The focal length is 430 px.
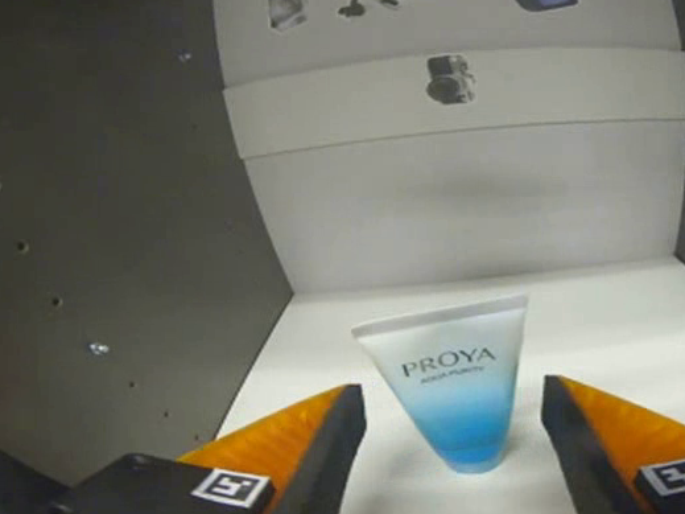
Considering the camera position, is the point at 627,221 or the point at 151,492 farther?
the point at 627,221

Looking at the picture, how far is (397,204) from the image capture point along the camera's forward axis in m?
0.335

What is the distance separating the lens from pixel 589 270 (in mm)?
313

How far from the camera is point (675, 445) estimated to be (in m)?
0.075

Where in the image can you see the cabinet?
(118,188)

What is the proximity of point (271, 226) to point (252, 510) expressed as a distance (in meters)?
0.314

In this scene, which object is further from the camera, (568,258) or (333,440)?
(568,258)

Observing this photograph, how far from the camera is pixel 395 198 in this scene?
333 mm

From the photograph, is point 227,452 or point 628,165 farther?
point 628,165

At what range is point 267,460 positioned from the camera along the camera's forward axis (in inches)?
3.92

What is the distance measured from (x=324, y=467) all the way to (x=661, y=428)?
0.094m

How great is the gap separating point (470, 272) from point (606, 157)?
156mm

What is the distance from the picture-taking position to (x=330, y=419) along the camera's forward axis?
12.9 cm

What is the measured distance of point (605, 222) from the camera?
30.1cm

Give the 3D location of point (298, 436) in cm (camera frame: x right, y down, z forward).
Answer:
(-1.5, 5.9, 11.5)

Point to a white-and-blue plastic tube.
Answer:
[456,386]

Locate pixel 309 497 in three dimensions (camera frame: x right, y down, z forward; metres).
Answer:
(-0.012, 0.067, 0.091)

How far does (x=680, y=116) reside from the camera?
0.240 m
